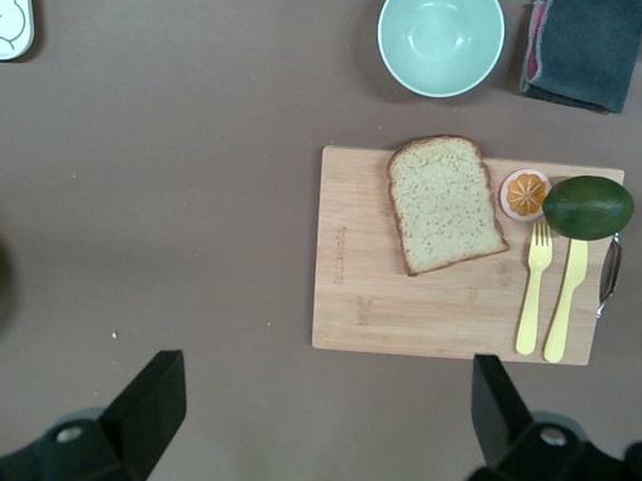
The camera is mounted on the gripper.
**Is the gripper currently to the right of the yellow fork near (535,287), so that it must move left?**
No.

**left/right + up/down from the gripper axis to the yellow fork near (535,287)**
Right: 0.207 m, down: 0.098 m.

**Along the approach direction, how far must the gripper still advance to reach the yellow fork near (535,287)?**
0.380 m.

